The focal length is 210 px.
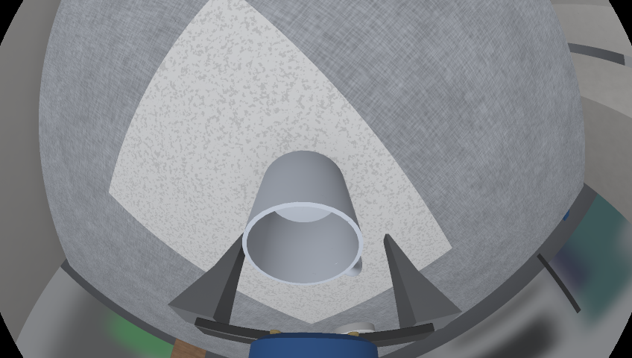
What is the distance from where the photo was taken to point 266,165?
18.9 centimetres

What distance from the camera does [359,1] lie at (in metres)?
0.12

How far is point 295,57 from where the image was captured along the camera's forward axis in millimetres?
146

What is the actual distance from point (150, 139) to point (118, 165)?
0.07m

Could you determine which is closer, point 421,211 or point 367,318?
point 421,211

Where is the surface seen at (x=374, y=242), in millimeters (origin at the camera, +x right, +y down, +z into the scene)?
(70, 76, 241)

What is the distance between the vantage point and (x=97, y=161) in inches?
6.80

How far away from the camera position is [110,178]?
18.5 centimetres

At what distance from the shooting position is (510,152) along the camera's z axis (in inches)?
7.52

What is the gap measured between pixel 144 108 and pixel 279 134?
142 millimetres

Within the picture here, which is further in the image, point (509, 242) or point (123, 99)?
point (509, 242)

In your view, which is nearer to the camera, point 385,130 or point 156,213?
point 385,130

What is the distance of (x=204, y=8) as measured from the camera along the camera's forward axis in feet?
0.39

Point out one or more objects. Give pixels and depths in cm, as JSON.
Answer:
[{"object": "mug", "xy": [303, 230], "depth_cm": 20.4}]

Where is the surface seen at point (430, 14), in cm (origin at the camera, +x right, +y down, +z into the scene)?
(9.9, -14.2, 12.7)

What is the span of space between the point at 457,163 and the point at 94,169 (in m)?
0.46

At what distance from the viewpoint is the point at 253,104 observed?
16.3 cm

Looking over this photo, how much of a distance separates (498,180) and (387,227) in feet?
0.56
